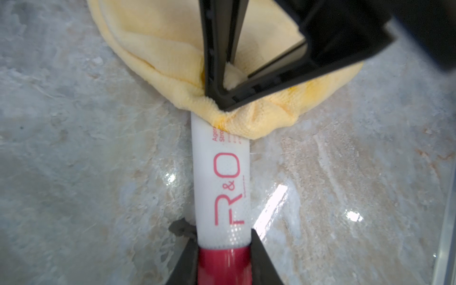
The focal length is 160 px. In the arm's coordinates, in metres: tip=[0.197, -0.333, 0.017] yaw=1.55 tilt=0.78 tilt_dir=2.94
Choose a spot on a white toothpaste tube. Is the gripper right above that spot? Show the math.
White toothpaste tube: at (220, 187)
Spot straight below the gripper: (225, 233)
Error right in the image ≈ -0.006 m
Error up in the image ≈ 0.024 m
Image right, in the arm's axes = (cos(yaw), sin(yaw)) = (cos(1.55), sin(1.55)) = (0.021, 1.000)
Image up, in the arm's axes = (-sin(yaw), cos(yaw)) = (-1.000, 0.021)
Move = error right × image right + error up × image up = -0.006 × (0.021, 1.000) + 0.024 × (-1.000, 0.021) = (-0.024, -0.005) m
Goal = tip + move = (0.197, -0.333) + (-0.024, -0.005) = (0.173, -0.338) m
Distance to move = √((-0.024)² + (-0.005)²) = 0.025 m
Lined up (within 0.02 m)? 0.025 ≥ 0.02, so no
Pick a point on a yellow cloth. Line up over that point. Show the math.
Yellow cloth: at (152, 44)
Spot straight below the gripper: (225, 233)
Error right in the image ≈ -0.049 m
Error up in the image ≈ 0.105 m
Image right, in the arm's axes = (cos(yaw), sin(yaw)) = (cos(1.55), sin(1.55)) = (0.021, 1.000)
Image up, in the arm's axes = (-sin(yaw), cos(yaw)) = (-1.000, 0.021)
Move = error right × image right + error up × image up = -0.049 × (0.021, 1.000) + 0.105 × (-1.000, 0.021) = (-0.106, -0.047) m
Goal = tip + move = (0.197, -0.333) + (-0.106, -0.047) = (0.091, -0.380) m
Distance to move = √((-0.106)² + (-0.047)²) = 0.116 m
Lined up before the move (within 0.02 m)? 0.116 ≥ 0.02, so no
